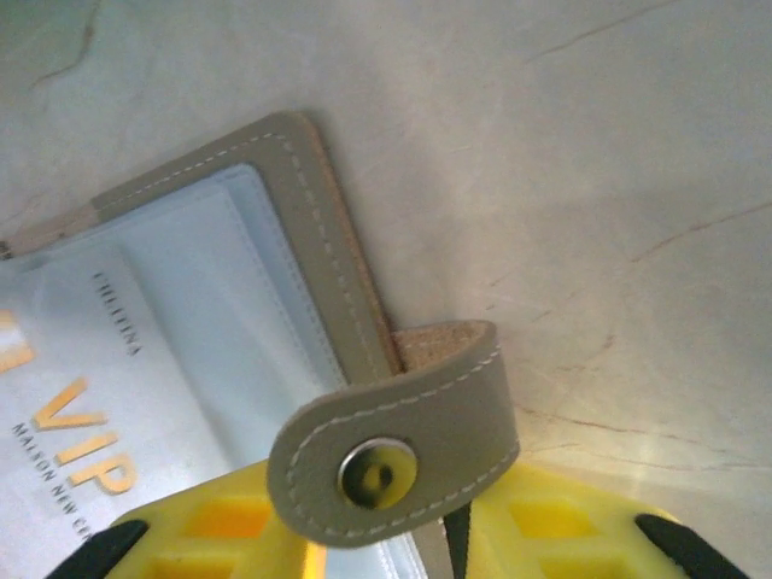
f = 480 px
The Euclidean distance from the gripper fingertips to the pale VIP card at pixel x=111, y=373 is 7.3 centimetres.
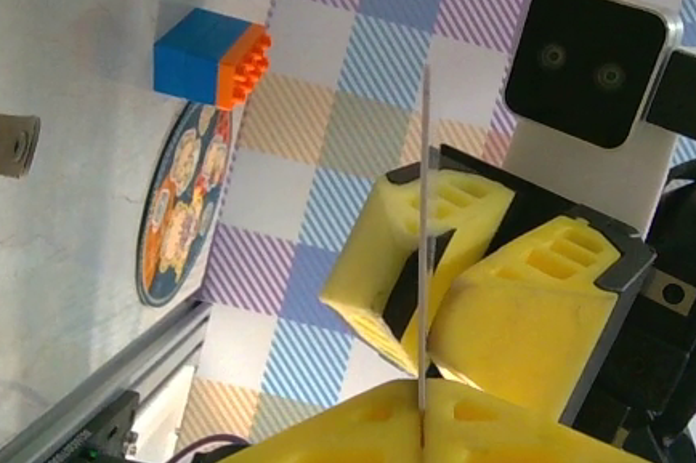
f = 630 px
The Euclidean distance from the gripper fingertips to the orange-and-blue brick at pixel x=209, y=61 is 31.4 centimetres.
